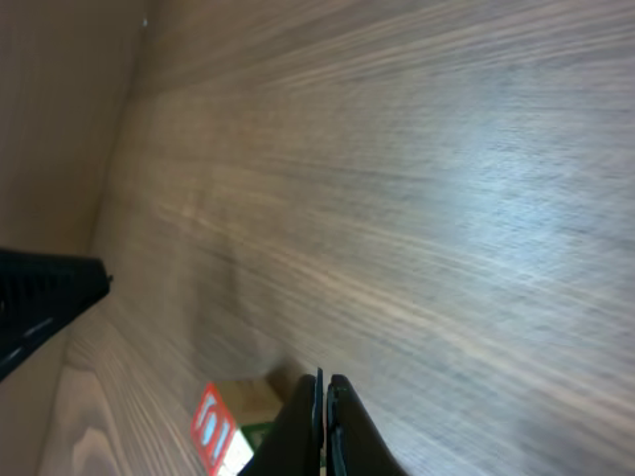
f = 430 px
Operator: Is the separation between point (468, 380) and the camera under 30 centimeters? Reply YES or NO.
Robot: YES
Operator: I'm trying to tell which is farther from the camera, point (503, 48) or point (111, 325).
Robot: point (111, 325)
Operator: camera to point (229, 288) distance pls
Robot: 24.9 centimeters
